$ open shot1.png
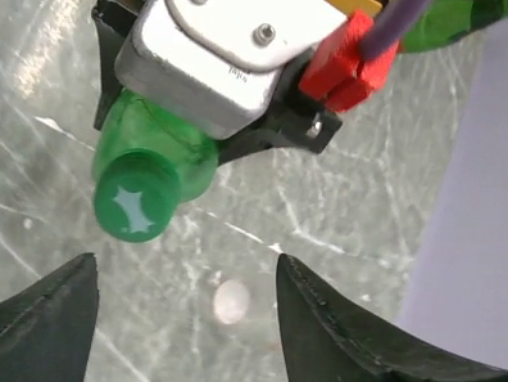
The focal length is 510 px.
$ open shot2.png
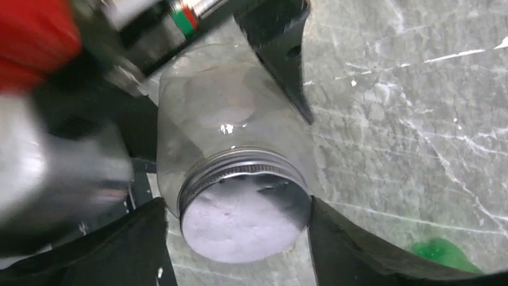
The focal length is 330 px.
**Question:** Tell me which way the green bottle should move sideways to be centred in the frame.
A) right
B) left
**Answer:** B)

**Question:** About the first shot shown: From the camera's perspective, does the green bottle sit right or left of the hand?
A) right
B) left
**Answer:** B)

